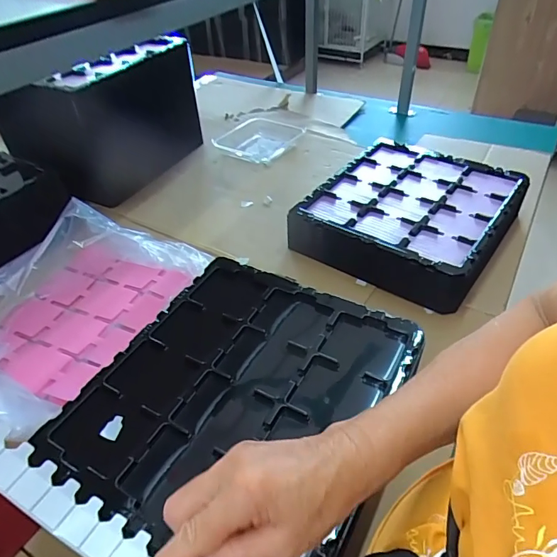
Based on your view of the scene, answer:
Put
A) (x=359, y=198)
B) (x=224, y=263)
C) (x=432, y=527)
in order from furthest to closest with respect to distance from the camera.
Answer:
1. (x=359, y=198)
2. (x=224, y=263)
3. (x=432, y=527)

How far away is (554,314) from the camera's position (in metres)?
0.32

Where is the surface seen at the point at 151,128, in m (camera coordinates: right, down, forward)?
(-0.308, -0.363, 1.055)

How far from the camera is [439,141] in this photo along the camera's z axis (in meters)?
1.20

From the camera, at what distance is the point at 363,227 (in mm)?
792

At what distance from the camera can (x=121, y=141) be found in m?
1.01

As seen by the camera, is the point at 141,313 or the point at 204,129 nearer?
the point at 141,313

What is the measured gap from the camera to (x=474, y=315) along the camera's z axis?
0.73 m

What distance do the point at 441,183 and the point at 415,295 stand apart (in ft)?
0.93

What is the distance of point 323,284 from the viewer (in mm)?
796

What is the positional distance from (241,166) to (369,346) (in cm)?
69.4

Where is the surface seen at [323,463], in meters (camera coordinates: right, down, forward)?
(0.029, 0.117, 0.277)

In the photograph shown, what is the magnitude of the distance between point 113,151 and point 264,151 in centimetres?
40.0

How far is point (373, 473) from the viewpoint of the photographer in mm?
284

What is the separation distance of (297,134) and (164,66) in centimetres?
40.0

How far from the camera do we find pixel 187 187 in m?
1.06

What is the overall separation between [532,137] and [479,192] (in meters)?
0.68

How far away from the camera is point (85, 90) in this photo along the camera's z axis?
2.845ft

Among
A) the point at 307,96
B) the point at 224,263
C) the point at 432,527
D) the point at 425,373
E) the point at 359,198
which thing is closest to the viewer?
the point at 432,527

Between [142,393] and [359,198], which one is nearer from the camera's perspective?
[142,393]

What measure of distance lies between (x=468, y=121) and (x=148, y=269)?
1.02m

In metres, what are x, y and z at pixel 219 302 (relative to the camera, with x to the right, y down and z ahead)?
(-0.086, 0.035, 0.629)

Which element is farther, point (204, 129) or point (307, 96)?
point (307, 96)
